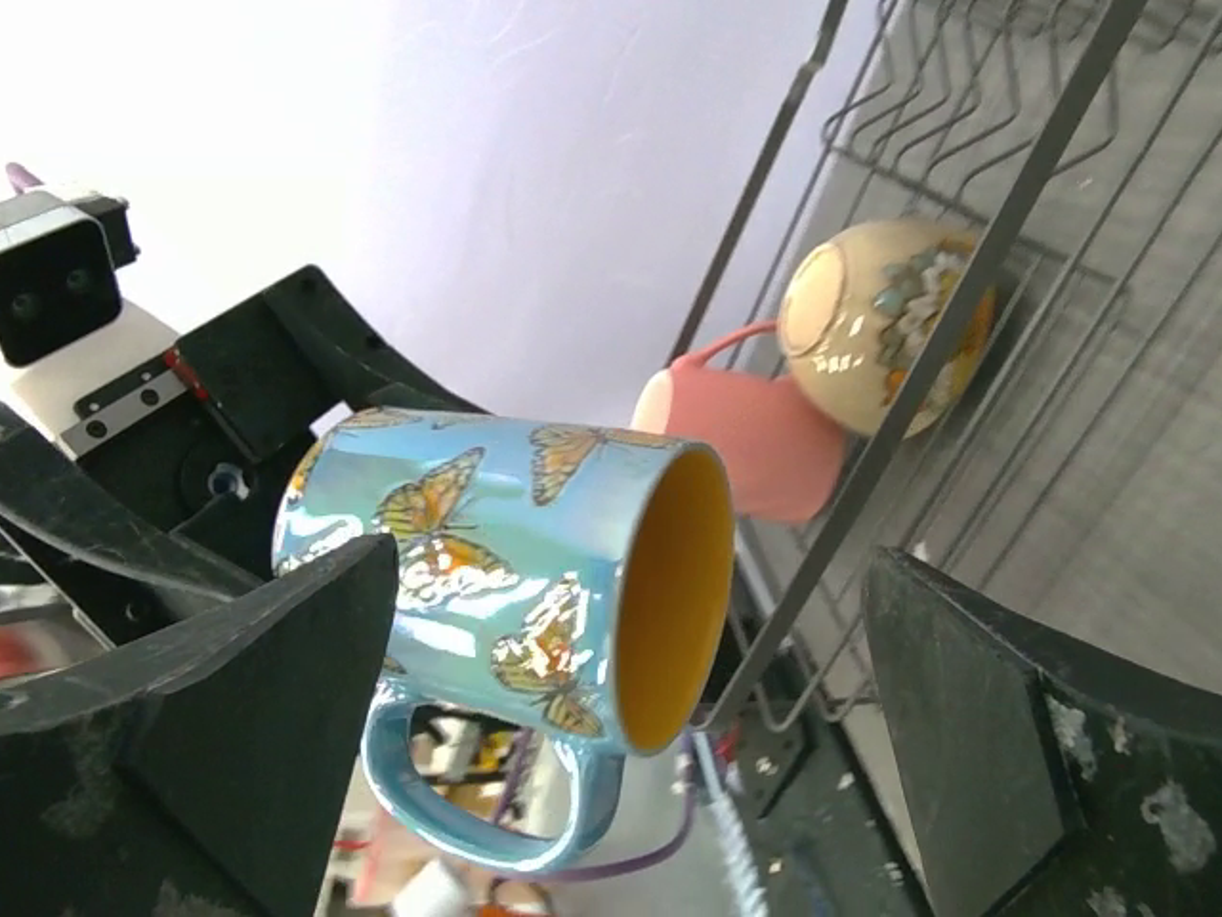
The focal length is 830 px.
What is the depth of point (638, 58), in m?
0.655
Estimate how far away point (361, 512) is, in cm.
21.9
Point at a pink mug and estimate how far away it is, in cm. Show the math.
Location: (779, 440)
Edge pixels: (691, 354), (797, 522)
Apparent span = √((797 − 691)² + (522 − 354)²) = 199 px
Actual span ≈ 11.4 cm
Depth = focal length × actual span ÷ apparent span = 830 × 11.4 ÷ 199 = 47.5 cm
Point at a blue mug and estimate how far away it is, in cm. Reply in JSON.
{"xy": [560, 524], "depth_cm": 19.9}
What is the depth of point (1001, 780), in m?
0.090
